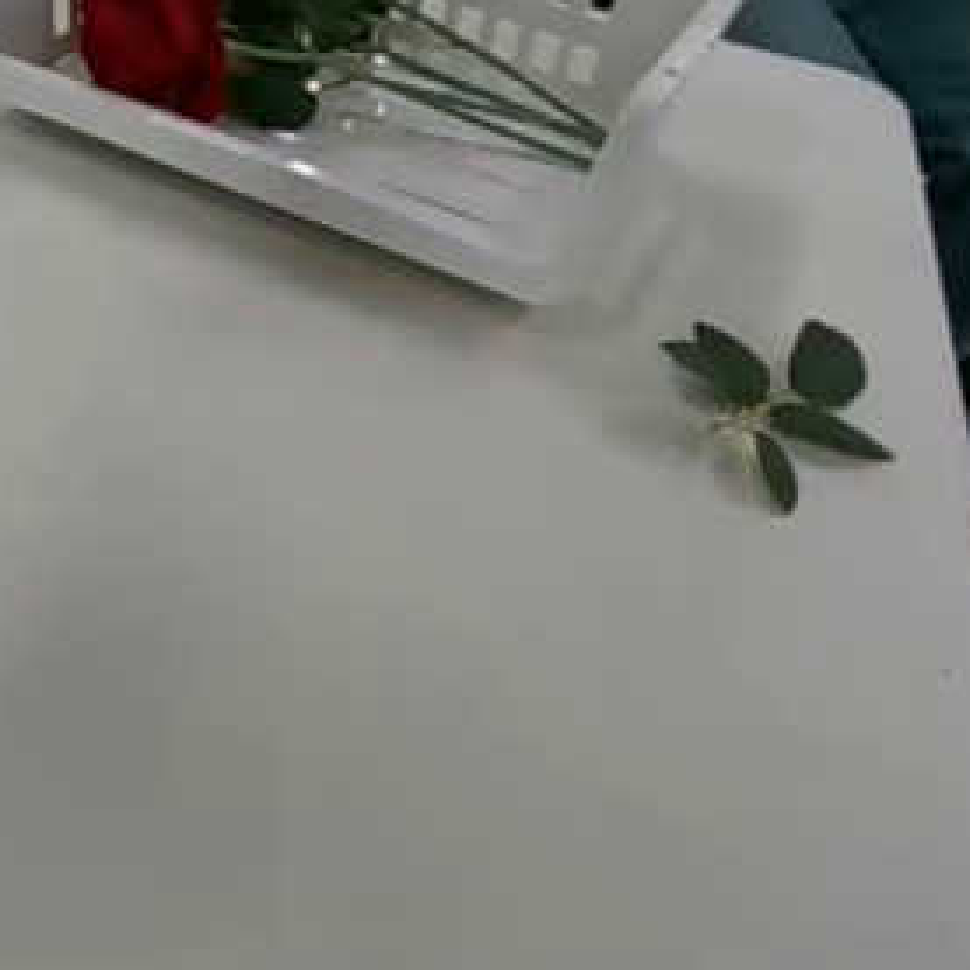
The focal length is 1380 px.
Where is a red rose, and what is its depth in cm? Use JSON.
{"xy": [145, 15], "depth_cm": 73.6}
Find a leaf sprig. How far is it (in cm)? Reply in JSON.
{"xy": [821, 372], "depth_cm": 65.2}
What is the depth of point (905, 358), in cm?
68.6
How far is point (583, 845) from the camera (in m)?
0.439
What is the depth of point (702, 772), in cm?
46.9
